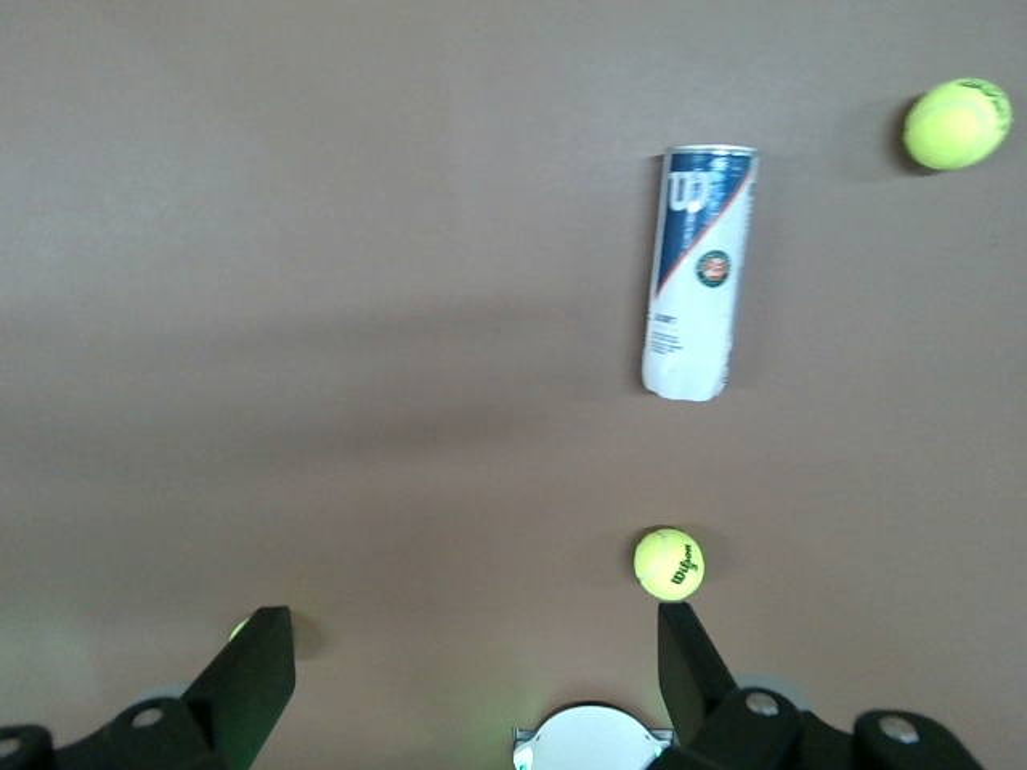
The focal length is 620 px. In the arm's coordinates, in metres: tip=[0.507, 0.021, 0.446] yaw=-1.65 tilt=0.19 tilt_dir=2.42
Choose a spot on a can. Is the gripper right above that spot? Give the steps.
Can: at (708, 191)
Spot straight below the gripper: (554, 325)
Offset right in the image ≈ 0.125 m
Offset up in the image ≈ 0.119 m
Image right, in the arm's axes = (cos(yaw), sin(yaw)) = (cos(-1.65), sin(-1.65)) = (-0.079, -0.997)
Image up, in the arm's axes = (-sin(yaw), cos(yaw)) = (0.997, -0.079)
Move = offset right · image right + offset up · image up = 0.125 · (-0.079, -0.997) + 0.119 · (0.997, -0.079) = (0.109, -0.134) m
Goal = tip + move = (0.507, 0.021) + (0.109, -0.134) = (0.616, -0.113) m
Length of the move = √(0.109² + (-0.134)²) = 0.173 m
Lined up (within 0.02 m)? 0.173 ≥ 0.02, so no
